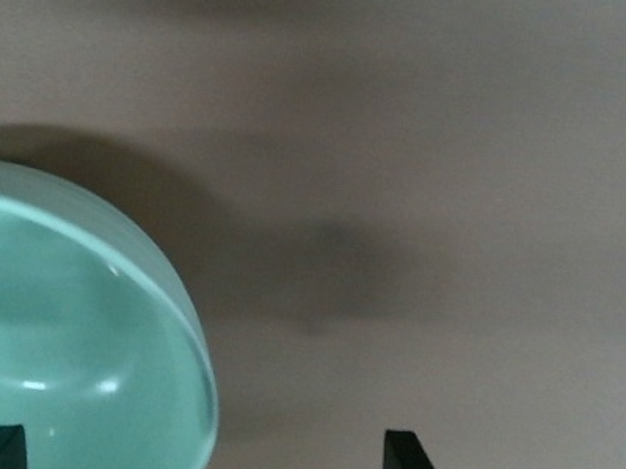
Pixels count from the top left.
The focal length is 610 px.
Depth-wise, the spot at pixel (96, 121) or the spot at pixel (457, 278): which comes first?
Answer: The spot at pixel (96, 121) is nearer the lens.
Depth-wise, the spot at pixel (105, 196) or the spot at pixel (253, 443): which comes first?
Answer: The spot at pixel (105, 196) is nearer the lens.
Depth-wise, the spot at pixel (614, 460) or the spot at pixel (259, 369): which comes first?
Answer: The spot at pixel (259, 369) is nearer the lens.
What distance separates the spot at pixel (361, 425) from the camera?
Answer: 0.245 meters.
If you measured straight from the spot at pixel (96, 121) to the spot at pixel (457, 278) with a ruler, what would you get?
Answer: The distance is about 0.128 meters.
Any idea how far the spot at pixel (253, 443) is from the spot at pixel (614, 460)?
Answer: About 0.151 meters.
